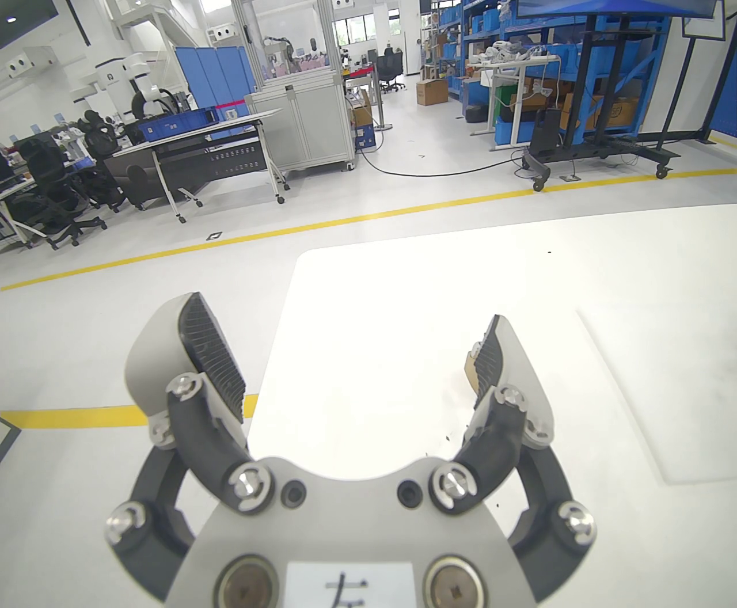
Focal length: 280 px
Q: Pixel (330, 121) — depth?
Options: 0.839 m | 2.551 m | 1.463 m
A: 2.551 m
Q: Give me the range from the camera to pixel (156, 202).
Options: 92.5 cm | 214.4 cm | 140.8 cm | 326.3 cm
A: 326.3 cm
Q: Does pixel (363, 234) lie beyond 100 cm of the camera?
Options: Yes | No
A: Yes
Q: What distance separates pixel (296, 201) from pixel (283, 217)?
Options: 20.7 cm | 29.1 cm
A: 29.1 cm
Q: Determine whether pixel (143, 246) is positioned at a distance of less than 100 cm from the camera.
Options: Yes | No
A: No
